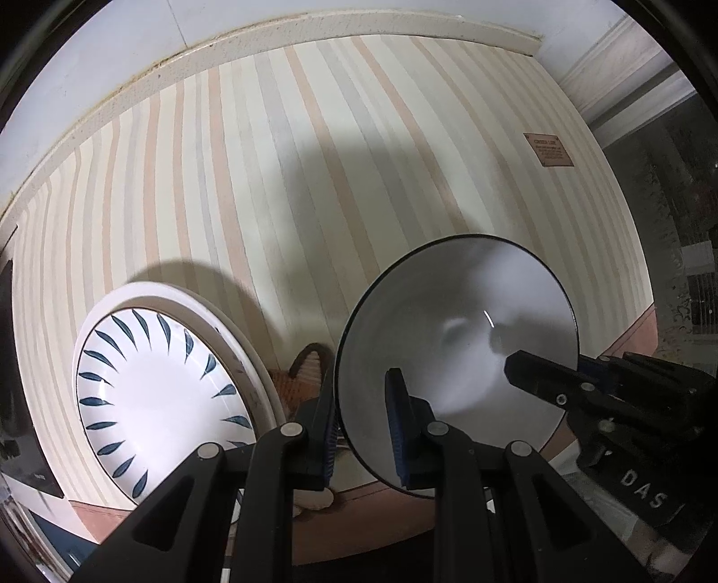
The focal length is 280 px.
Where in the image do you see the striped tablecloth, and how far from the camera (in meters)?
(314,180), 0.225 meters

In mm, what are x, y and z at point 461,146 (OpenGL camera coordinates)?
(106, 163, -241)

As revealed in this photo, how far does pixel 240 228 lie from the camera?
217mm

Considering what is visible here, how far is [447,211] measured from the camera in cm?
23.4

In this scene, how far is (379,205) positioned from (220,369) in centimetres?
18.2

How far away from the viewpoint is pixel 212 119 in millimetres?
220

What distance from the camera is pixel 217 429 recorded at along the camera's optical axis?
174 millimetres

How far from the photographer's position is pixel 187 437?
173 millimetres

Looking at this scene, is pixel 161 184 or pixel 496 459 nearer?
pixel 496 459

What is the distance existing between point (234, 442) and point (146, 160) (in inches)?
12.20

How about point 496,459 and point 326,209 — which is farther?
point 326,209

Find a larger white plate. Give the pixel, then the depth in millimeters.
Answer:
(242, 341), 174 millimeters

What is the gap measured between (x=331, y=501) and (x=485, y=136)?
40.6 centimetres

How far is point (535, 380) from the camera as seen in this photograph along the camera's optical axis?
102 millimetres

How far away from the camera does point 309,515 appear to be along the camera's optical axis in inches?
8.02

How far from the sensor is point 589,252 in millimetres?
249

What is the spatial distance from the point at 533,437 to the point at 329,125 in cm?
29.7

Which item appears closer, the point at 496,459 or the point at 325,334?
the point at 496,459

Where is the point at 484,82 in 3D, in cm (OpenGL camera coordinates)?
(16.8, 30.0, -25.4)
